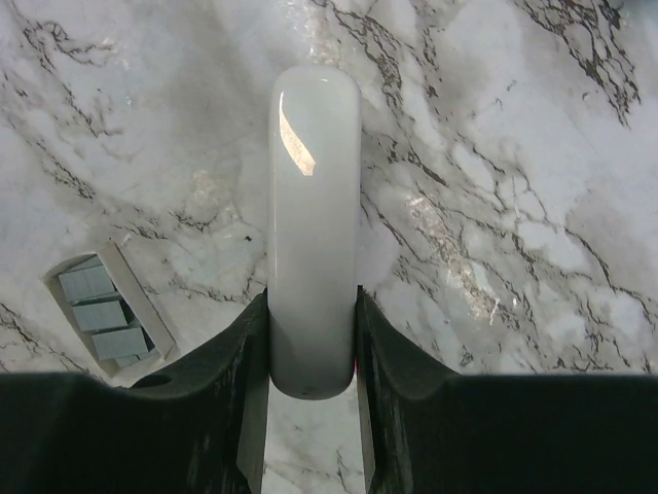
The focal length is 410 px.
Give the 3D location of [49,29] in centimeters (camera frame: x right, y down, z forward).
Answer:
(-11.1, -8.7, 15.8)

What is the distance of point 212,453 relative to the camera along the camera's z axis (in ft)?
0.217

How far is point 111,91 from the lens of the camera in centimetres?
16.3

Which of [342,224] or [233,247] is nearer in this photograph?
[342,224]

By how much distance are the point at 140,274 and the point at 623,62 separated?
217 mm

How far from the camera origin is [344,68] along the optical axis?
15.7 cm

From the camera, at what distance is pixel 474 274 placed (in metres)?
0.175

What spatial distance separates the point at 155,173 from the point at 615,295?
0.675 feet

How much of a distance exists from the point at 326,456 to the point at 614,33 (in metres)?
0.221

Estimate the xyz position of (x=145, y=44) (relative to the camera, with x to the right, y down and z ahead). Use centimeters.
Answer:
(-7.4, -8.1, 15.8)

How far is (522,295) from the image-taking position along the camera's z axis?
0.580ft

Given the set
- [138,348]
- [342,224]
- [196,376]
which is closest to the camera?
[196,376]

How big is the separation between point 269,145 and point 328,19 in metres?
0.064

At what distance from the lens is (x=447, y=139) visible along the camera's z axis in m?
0.162

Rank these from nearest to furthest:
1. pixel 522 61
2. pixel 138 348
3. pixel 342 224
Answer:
pixel 342 224, pixel 522 61, pixel 138 348

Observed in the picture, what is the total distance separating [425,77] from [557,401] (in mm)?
149

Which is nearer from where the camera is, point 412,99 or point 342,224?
point 342,224

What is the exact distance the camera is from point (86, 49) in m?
0.159

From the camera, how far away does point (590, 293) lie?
0.575 ft

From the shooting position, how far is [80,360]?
0.635 feet

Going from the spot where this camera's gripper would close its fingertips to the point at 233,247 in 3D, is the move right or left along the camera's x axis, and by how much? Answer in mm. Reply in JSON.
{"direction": "left", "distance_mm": 37}

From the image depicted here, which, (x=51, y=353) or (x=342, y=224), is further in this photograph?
(x=51, y=353)

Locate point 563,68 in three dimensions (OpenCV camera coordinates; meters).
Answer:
(0.090, -0.070, 0.154)

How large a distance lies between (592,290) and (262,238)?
0.479 ft

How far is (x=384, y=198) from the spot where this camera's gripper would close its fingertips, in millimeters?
53

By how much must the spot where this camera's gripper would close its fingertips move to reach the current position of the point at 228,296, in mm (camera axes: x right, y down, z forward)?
(-40, 2, 33)

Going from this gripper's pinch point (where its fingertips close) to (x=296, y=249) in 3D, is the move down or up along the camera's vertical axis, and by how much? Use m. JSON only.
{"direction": "up", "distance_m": 0.020}
